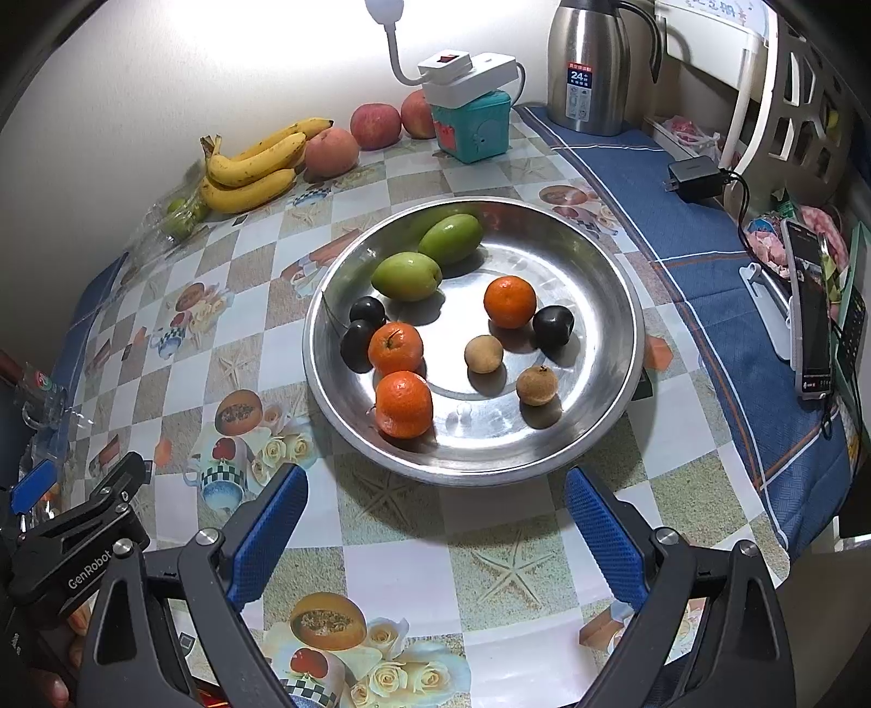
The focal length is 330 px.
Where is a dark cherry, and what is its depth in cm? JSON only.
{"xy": [554, 321], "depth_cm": 21.1}
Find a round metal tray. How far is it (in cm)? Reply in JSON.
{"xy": [485, 438], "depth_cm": 20.6}
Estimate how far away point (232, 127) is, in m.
0.36
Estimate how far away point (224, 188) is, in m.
0.37
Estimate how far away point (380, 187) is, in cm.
34.2
